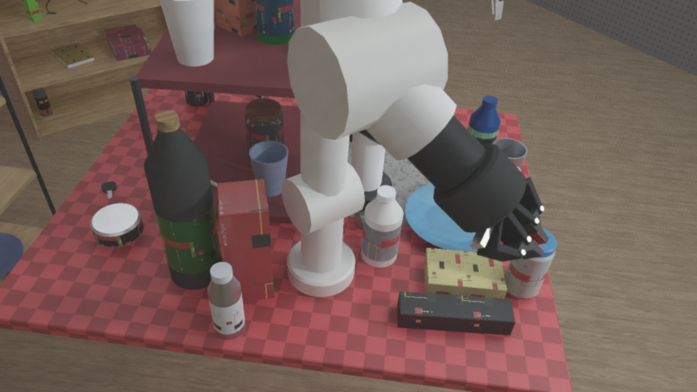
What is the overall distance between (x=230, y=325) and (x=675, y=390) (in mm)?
1534

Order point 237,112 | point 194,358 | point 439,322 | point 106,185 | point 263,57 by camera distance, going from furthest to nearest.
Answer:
point 194,358, point 237,112, point 106,185, point 263,57, point 439,322

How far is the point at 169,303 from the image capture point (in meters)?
0.892

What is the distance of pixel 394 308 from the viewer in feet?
2.976

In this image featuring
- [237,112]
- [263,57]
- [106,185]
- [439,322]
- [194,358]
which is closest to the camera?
[439,322]

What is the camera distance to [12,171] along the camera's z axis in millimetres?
1866

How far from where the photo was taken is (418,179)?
45.58 inches

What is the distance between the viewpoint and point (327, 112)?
0.420m

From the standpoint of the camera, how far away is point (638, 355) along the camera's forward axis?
1800 millimetres

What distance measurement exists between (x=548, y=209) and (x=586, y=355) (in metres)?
0.702

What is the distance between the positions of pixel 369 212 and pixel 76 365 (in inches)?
49.01

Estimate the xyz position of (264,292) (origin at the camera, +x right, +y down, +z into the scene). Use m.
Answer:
(-0.137, 0.157, 0.897)

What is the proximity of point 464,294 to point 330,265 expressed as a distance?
0.229 meters

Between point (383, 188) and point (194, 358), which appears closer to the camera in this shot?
point (383, 188)

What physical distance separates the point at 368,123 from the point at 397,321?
529mm

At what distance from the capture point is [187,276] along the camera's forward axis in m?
0.893

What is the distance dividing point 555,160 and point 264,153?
1.883 m

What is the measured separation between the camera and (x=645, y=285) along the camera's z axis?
6.643 ft

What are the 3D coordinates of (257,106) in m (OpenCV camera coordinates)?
(-0.177, -0.172, 1.070)

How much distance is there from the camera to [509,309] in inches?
34.28

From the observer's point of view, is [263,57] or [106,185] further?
[106,185]

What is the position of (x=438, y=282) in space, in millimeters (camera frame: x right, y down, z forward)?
(148, 142, 909)
